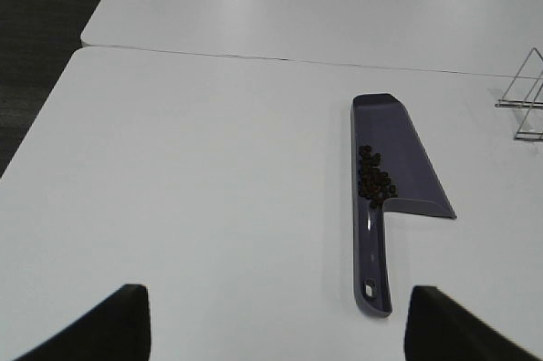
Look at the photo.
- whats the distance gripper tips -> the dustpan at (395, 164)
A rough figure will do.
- 44 cm
